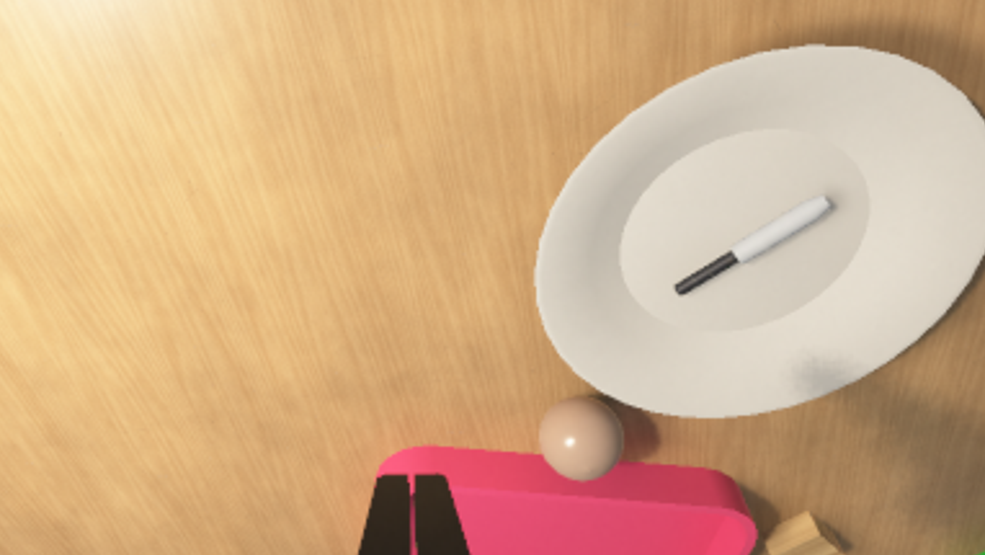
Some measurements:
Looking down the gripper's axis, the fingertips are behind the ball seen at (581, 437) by 16 centimeters.
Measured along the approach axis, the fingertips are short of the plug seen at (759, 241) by 18 centimeters.
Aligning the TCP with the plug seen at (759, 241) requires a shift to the right.
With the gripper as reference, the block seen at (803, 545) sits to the right.
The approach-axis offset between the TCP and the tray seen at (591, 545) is 19 centimeters.
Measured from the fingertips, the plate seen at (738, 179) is 24 centimeters away.
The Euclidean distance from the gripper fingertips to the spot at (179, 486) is 35 centimeters.
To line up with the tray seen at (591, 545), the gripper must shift right.
